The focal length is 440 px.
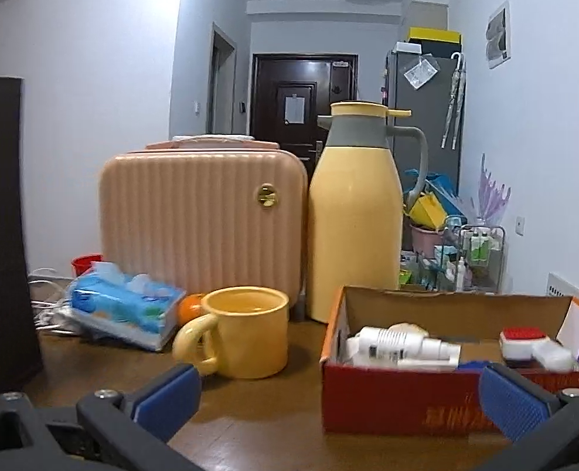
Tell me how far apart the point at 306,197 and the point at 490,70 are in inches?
86.87

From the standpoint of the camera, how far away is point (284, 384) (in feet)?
1.442

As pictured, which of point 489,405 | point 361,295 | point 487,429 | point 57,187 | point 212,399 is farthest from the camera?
point 57,187

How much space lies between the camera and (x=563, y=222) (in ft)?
4.665

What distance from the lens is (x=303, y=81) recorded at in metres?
4.645

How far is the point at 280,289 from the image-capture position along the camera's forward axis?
59.8 centimetres

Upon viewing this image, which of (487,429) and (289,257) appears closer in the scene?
(487,429)

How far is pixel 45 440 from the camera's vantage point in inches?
2.79

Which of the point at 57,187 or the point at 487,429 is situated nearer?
the point at 487,429

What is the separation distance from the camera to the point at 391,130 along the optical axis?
597mm

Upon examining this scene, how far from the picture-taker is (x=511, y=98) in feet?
6.399

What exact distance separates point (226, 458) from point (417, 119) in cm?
298.8

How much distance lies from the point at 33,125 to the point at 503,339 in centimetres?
335.7

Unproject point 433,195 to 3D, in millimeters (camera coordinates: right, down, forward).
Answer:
(911, -260, 2677)

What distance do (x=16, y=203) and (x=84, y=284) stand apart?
0.470ft

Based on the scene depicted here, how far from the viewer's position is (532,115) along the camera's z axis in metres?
1.701

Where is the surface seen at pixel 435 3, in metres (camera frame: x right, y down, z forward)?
(1.212, -2.057, 3.316)

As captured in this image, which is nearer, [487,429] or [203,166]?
[487,429]

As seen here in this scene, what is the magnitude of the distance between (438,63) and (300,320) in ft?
9.267

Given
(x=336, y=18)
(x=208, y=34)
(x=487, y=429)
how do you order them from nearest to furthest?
(x=487, y=429)
(x=208, y=34)
(x=336, y=18)

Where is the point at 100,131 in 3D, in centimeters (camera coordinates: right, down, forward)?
(-130.5, -71.7, 275.7)

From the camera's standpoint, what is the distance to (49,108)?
2774 mm

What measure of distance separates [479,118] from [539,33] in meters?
0.968
